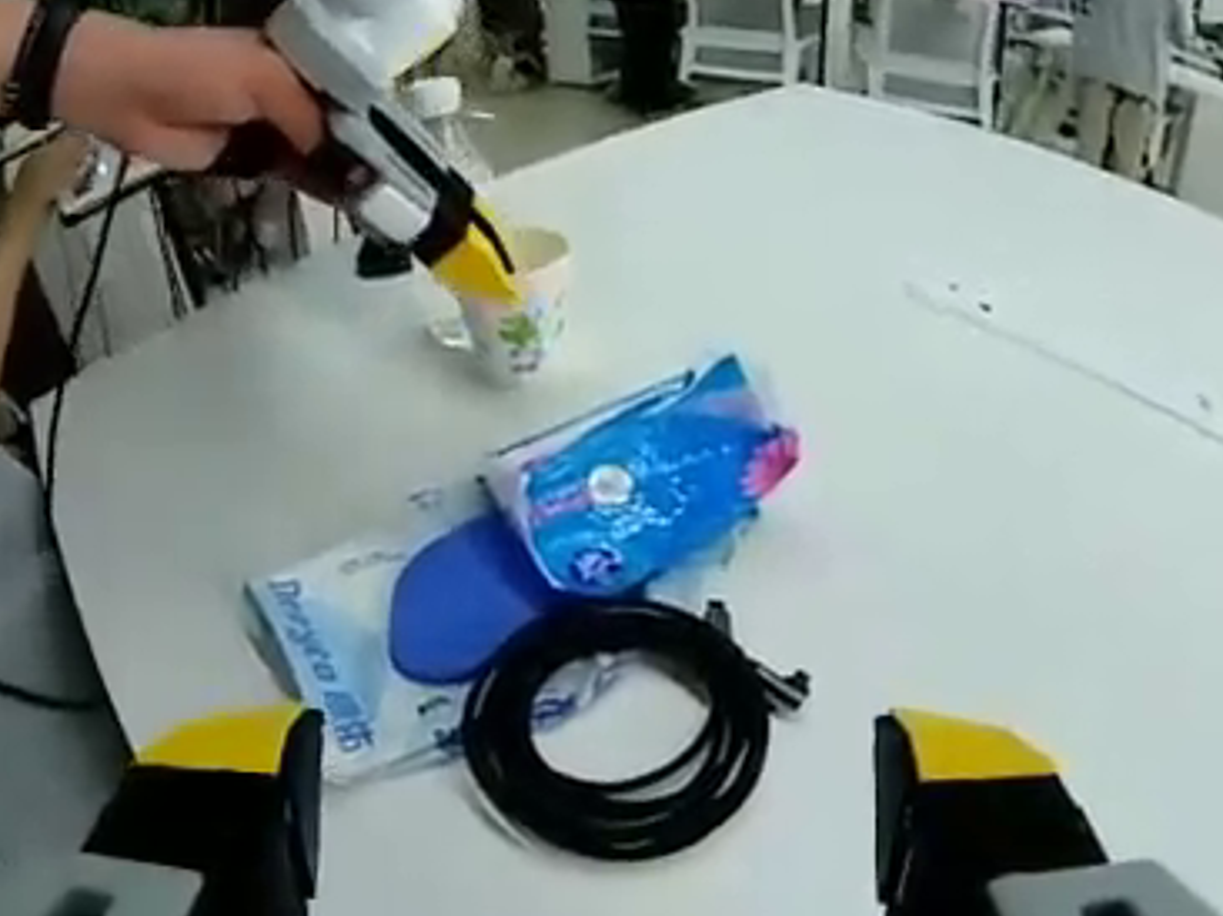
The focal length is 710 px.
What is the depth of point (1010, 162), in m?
0.78
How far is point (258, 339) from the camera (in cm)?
51.1
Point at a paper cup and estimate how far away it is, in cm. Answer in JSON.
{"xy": [516, 342], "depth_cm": 41.0}
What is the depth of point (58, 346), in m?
1.50
